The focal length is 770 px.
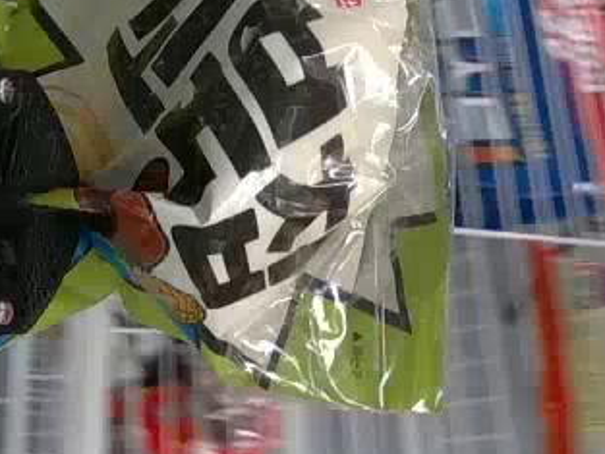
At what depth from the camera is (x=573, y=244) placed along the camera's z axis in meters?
0.38

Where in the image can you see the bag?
[230, 105]

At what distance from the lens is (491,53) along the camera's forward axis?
0.44 m

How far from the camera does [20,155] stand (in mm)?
157

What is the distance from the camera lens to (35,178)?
162 millimetres

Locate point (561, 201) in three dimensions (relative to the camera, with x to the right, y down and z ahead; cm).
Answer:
(14.8, -1.5, 42.9)

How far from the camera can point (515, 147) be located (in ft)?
1.42

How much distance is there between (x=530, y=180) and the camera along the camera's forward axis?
0.43m

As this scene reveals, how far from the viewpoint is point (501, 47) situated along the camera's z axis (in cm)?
44.0

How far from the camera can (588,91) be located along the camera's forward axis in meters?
0.44

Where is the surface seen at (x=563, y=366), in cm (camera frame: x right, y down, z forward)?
(10.7, 5.7, 31.0)
